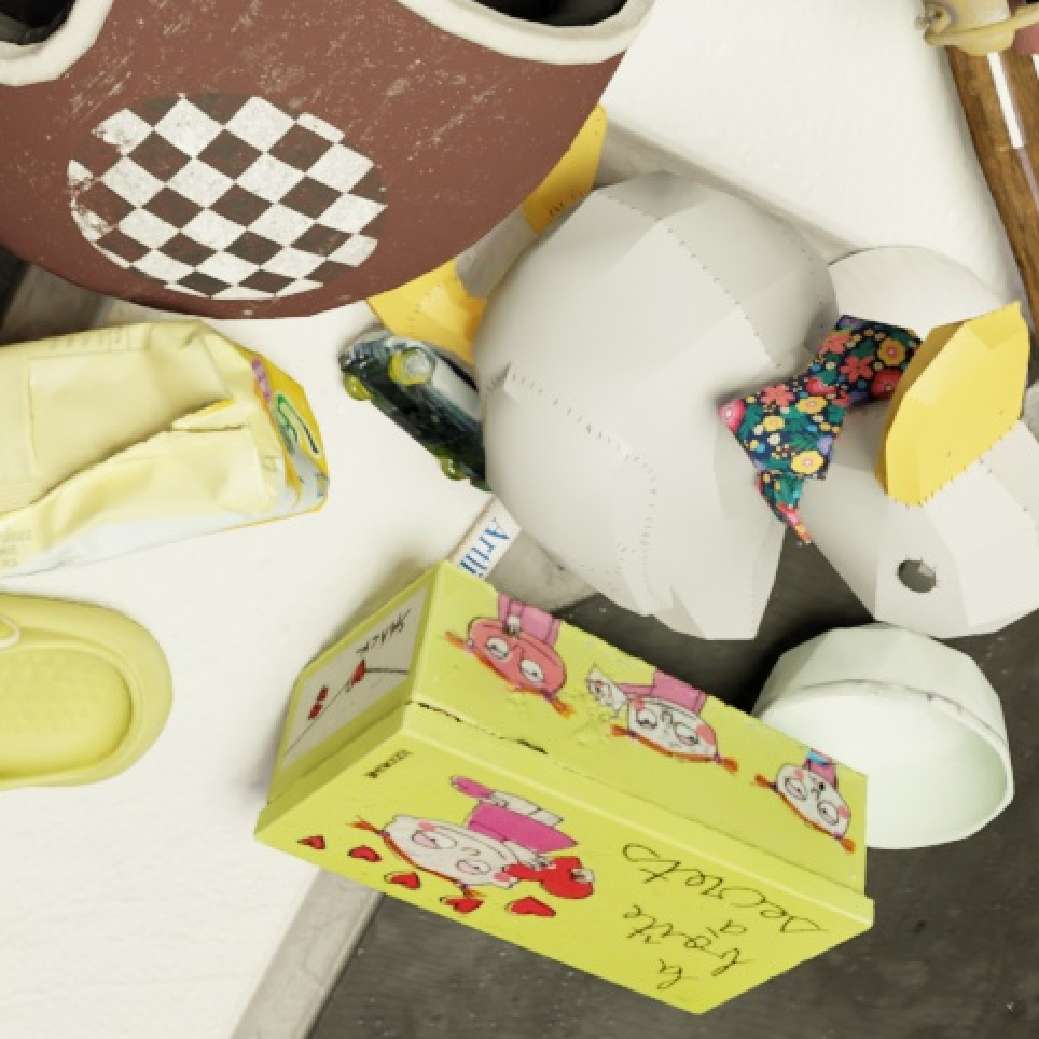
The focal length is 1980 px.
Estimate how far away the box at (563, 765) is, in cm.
79.1
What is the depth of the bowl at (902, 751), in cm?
85.0
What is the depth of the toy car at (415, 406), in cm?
76.7
